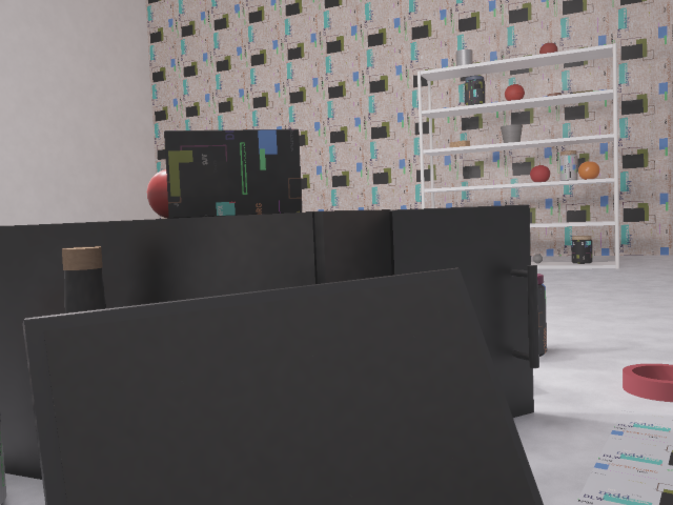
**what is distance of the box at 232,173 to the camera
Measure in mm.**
542

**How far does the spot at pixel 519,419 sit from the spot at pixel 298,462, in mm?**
415

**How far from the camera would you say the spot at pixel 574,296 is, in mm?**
1651

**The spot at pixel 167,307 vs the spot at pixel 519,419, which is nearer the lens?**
spot at pixel 167,307

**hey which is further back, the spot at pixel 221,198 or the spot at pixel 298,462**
spot at pixel 221,198

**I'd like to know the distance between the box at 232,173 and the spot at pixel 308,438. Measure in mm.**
258

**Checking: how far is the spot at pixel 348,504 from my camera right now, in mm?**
382

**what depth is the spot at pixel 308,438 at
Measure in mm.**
386

